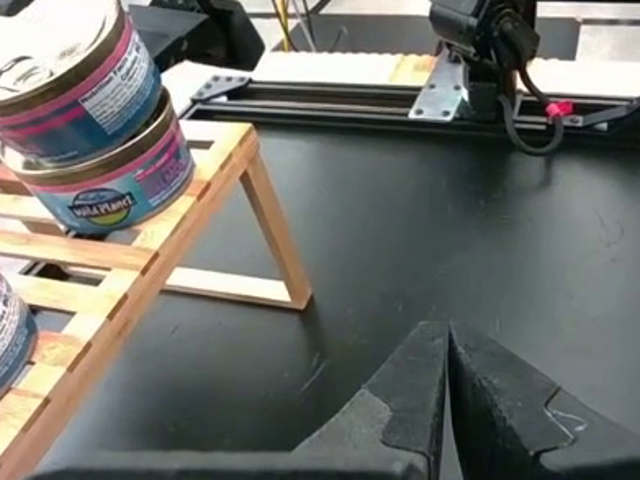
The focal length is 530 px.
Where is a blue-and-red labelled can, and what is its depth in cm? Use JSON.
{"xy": [49, 72], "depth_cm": 21.9}
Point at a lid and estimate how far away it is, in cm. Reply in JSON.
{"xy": [9, 51], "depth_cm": 23.6}
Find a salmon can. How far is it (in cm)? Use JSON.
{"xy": [103, 194], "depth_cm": 25.7}
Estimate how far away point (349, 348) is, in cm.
40.8
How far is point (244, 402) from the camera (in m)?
0.39
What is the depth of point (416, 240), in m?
0.48
